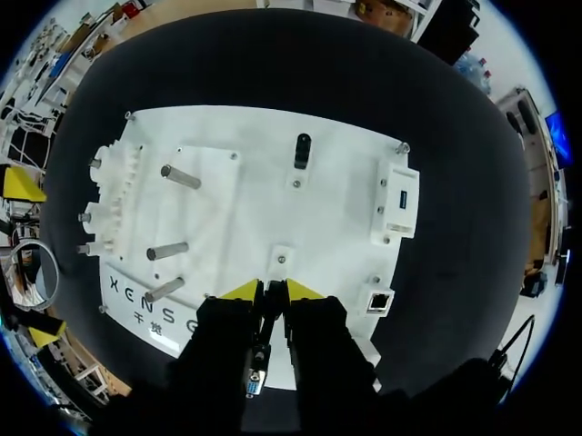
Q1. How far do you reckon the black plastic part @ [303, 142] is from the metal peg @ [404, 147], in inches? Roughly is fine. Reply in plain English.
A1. The distance separating the black plastic part @ [303, 142] and the metal peg @ [404, 147] is roughly 4 in.

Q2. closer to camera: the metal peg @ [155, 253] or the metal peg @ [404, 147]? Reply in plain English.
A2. In this photo, of the metal peg @ [155, 253] and the metal peg @ [404, 147], the one closer to the camera is the metal peg @ [155, 253].

